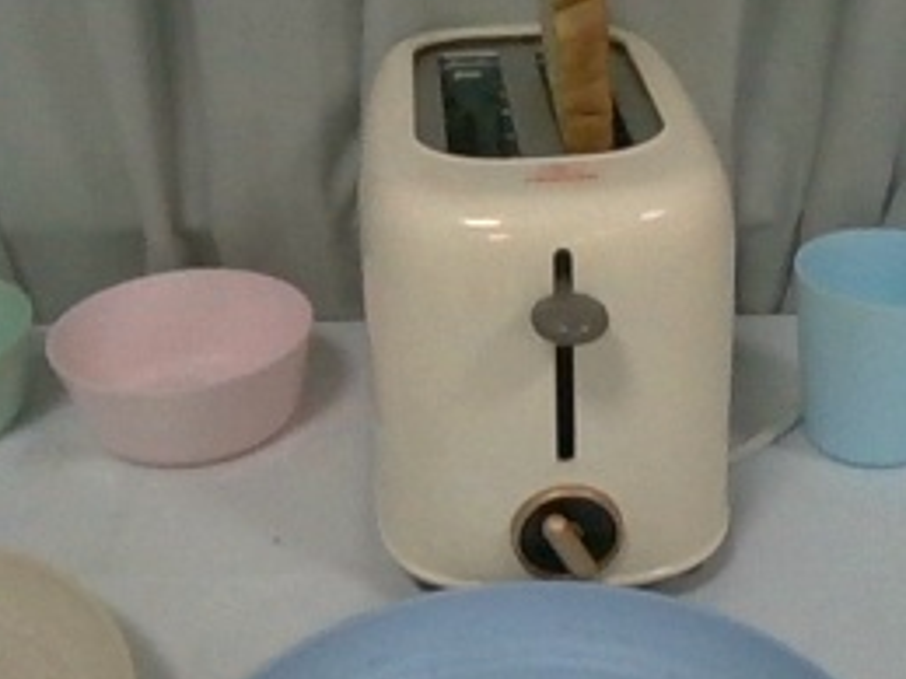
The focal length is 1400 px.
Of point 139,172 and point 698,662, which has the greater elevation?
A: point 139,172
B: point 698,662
A

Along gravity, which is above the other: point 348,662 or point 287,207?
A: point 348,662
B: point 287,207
B

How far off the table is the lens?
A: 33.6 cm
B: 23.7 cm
A

